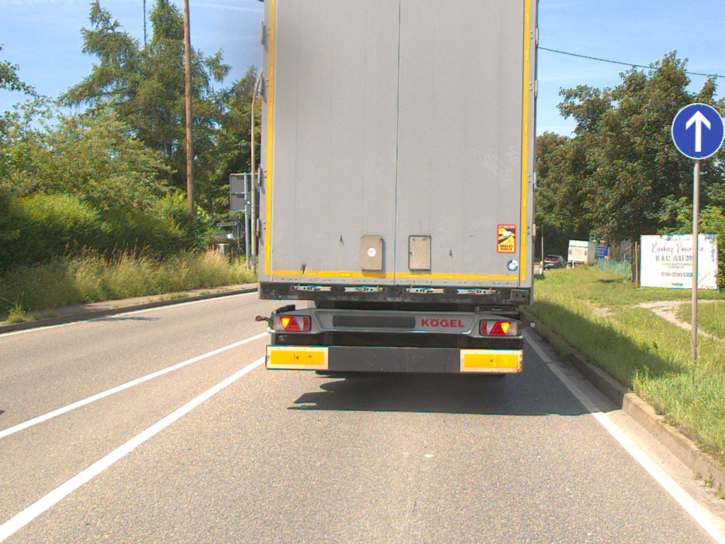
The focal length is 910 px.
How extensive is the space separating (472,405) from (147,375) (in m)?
4.24

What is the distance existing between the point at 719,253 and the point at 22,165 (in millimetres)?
20967

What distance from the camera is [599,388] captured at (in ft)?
33.3

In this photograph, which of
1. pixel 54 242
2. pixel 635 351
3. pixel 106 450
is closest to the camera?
pixel 106 450

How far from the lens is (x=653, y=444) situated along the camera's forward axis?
716 cm

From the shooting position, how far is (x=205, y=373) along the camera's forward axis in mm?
11189

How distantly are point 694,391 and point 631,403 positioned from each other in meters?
0.82

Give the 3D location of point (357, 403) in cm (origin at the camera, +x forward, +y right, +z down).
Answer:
(899, -5, 122)

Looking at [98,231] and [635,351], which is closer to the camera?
[635,351]

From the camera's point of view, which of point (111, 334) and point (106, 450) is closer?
point (106, 450)

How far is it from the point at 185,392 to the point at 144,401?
1.97 ft

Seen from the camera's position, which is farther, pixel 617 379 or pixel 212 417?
pixel 617 379

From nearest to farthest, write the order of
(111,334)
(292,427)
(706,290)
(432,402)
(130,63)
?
1. (292,427)
2. (432,402)
3. (111,334)
4. (706,290)
5. (130,63)

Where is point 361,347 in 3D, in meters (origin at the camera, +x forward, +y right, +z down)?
(9.36, 0.00, 0.73)

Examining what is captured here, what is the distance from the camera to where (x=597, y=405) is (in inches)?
353

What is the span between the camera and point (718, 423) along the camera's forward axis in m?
6.66

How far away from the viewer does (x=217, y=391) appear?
978 centimetres

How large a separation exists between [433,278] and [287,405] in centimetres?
185

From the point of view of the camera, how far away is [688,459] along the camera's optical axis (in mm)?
6585

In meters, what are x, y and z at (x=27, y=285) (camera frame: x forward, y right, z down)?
(19.45, -6.88, 0.26)

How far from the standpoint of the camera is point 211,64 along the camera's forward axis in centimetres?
4256

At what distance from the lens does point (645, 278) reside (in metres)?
32.0

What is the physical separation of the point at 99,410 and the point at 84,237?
53.5 ft
